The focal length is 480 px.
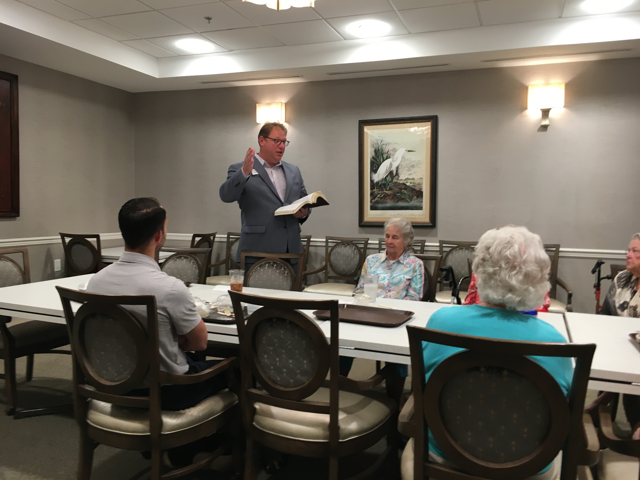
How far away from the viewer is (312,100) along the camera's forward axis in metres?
5.32

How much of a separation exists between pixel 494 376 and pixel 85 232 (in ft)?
17.5

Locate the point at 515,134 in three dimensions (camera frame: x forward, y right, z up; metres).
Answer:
(4.65, 1.90, 1.02)

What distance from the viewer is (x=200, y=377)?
1.78m

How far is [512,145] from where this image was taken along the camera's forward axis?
15.3 feet

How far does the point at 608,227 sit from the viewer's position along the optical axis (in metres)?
4.43

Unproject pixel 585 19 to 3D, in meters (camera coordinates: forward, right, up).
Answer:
(3.91, 2.17, 1.81)

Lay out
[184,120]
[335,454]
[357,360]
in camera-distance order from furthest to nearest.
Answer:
[184,120] → [357,360] → [335,454]

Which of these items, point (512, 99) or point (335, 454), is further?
point (512, 99)

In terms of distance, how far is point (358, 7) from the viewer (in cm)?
377

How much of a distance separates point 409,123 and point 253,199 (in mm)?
2197

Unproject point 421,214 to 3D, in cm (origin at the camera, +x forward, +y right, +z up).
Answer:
(497, 105, 26)

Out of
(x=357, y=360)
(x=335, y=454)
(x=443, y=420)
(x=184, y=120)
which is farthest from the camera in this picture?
(x=184, y=120)

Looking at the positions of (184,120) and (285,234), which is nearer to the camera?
(285,234)

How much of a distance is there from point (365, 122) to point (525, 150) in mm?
1627

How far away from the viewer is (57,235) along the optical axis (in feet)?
17.0

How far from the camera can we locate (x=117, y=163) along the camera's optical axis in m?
5.93

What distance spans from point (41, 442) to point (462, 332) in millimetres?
2257

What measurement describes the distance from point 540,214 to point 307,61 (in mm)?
2717

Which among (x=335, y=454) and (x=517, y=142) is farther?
(x=517, y=142)

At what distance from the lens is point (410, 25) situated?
4121mm

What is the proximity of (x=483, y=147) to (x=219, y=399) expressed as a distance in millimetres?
3833

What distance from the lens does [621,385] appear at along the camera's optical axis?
1.50 m
